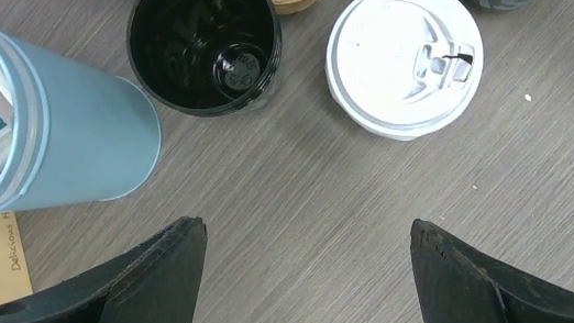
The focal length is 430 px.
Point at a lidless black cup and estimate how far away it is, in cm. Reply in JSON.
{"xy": [205, 37], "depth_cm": 31.5}
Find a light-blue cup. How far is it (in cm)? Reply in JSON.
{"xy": [63, 127], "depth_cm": 23.3}
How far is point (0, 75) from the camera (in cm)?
20.3
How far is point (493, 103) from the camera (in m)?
0.334
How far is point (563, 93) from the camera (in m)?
0.330
